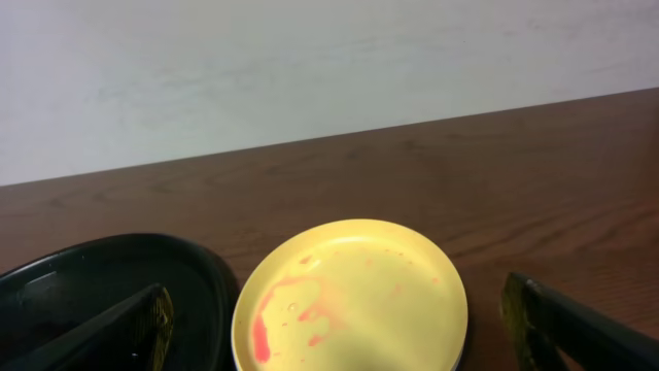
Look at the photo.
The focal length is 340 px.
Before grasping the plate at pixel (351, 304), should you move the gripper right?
yes
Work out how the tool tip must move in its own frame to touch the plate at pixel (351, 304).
right: 0.8 inches / down: 5.6 inches / forward: 5.7 inches
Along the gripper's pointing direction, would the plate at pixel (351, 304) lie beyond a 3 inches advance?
yes
